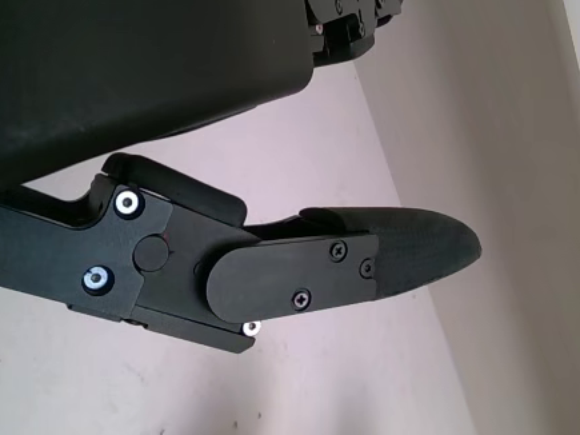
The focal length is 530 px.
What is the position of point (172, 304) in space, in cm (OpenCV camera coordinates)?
(-1.9, 1.4, 8.4)

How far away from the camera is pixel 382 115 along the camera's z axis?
49.3 centimetres

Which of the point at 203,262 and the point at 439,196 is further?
the point at 439,196

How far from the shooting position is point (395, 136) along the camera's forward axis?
49.8 centimetres

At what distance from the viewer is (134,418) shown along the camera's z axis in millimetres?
217

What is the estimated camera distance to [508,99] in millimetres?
444

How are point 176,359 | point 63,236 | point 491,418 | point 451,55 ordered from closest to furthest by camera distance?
1. point 63,236
2. point 176,359
3. point 451,55
4. point 491,418

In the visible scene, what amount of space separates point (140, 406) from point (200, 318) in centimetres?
15.5

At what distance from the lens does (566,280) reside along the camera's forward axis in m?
0.51

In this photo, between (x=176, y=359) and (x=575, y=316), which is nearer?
(x=176, y=359)

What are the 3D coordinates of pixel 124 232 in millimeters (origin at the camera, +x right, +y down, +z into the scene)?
(-24, 2, 76)

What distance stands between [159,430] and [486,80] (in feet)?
1.22

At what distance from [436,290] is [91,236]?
53.5 cm

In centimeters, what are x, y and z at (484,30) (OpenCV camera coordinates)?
(15.7, -15.1, 42.3)

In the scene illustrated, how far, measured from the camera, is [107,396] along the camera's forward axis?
0.21 meters

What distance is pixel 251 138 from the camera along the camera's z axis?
32.6 centimetres

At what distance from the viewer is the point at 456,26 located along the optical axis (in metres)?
0.43

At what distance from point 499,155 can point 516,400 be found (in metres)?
0.31

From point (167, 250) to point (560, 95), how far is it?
16.98 inches

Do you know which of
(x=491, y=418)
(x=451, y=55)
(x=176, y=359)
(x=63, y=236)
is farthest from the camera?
(x=491, y=418)

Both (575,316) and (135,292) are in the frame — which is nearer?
(135,292)

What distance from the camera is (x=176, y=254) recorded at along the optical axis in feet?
0.27

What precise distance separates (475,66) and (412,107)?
0.211 ft
